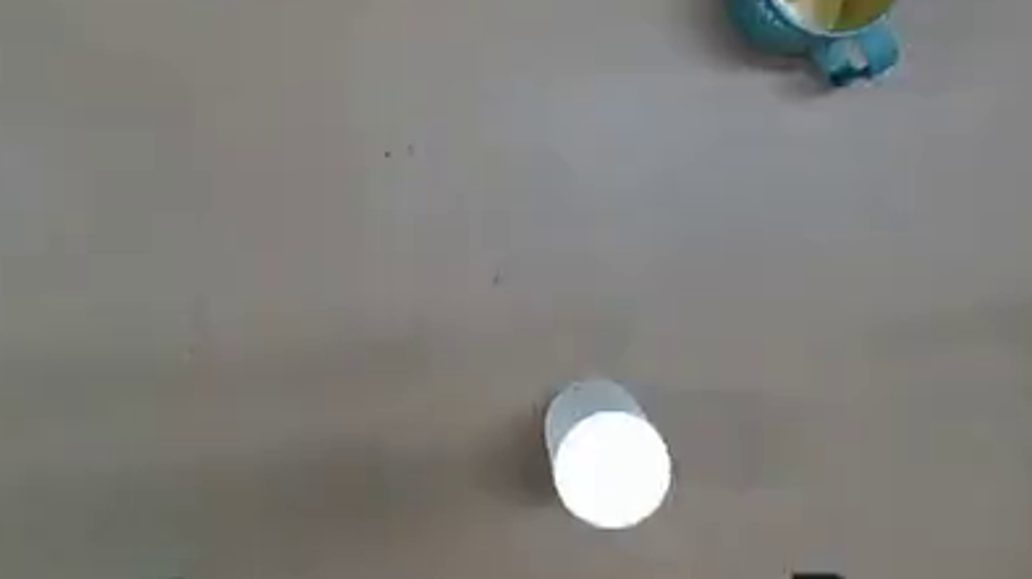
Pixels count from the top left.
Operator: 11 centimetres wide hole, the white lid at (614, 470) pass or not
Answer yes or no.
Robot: yes
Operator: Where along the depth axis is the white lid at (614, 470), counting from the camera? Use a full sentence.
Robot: The white lid at (614, 470) appears at a camera distance of 49.1 centimetres.
